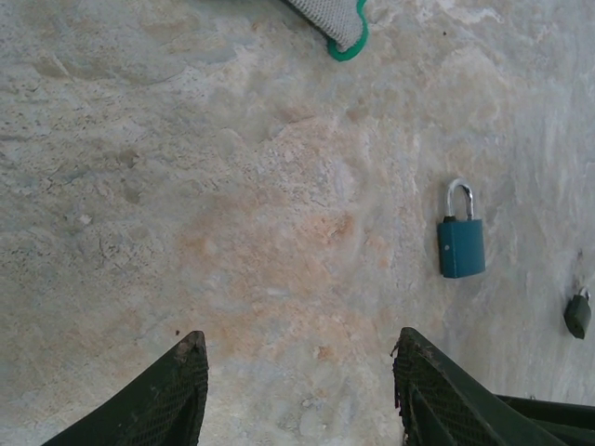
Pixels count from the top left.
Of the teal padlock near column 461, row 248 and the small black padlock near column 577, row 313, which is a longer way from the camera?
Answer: the small black padlock
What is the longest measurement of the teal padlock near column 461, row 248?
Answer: 2.5 inches
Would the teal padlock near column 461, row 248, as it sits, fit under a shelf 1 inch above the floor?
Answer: yes
